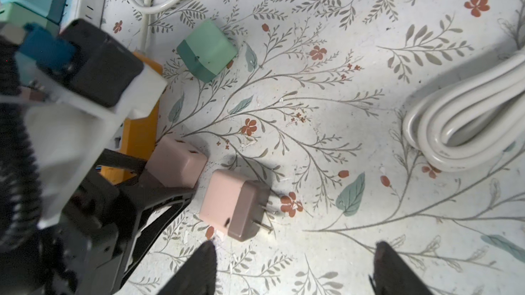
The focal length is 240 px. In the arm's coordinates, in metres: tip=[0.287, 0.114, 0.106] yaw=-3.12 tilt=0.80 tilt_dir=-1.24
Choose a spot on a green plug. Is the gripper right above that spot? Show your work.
Green plug: pixel (206, 51)
Spot straight below the gripper: (335, 227)
Gap right in the picture ≈ -0.112 m
Gap up in the picture ≈ 0.143 m
Picture right, in the arm's axes = (cos(yaw), sin(yaw)) = (cos(-3.12), sin(-3.12)) = (-1.000, -0.022)
Picture up, in the arm's axes = (-sin(yaw), cos(yaw)) = (0.022, -1.000)
Move = gap right × picture right + gap up × picture up = -0.112 × (-1.000, -0.022) + 0.143 × (0.022, -1.000) = (0.115, -0.141) m
Goal = tip + move = (0.287, 0.114) + (0.115, -0.141) = (0.402, -0.027) m
Length of the move = √(0.115² + (-0.141)²) = 0.182 m
Lined up (within 0.02 m)? 0.182 ≥ 0.02, so no
